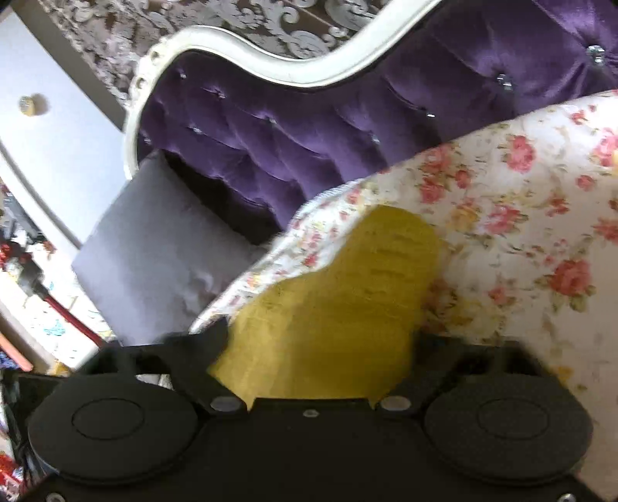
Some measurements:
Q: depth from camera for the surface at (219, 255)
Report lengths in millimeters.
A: about 499 millimeters
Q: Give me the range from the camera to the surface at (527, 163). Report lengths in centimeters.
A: about 14.6 centimeters
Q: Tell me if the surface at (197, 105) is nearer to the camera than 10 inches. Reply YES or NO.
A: NO
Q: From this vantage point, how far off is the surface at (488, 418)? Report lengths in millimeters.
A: about 45 millimeters
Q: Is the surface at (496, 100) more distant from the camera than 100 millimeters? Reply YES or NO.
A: YES
